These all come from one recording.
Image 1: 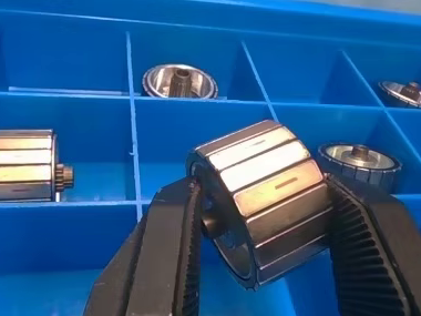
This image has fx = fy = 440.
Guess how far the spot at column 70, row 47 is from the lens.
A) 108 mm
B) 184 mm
B)
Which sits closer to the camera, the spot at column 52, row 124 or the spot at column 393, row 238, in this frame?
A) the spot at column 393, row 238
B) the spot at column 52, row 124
A)
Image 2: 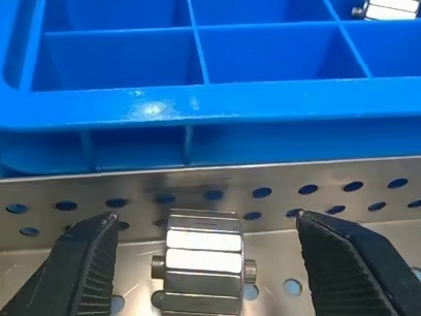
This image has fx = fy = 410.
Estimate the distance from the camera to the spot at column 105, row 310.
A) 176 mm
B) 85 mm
B)
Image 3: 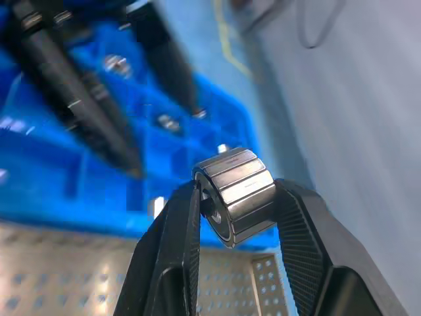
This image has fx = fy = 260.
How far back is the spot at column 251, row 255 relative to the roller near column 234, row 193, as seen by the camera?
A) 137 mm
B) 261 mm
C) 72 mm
B)
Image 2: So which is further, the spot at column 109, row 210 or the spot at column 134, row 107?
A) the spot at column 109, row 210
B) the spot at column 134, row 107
A)
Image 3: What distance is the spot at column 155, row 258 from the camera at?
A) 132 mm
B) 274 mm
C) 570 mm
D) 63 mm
D)
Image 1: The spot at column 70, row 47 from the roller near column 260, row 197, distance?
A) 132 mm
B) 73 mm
A)
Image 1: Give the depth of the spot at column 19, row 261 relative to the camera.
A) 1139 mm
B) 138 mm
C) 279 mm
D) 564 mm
B)
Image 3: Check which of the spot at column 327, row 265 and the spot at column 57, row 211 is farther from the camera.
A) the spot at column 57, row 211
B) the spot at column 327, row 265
A)
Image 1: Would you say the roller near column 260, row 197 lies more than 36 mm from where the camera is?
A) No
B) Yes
B)
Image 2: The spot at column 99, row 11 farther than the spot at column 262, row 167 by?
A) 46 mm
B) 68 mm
B)
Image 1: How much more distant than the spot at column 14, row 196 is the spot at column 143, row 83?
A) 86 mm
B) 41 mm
B)
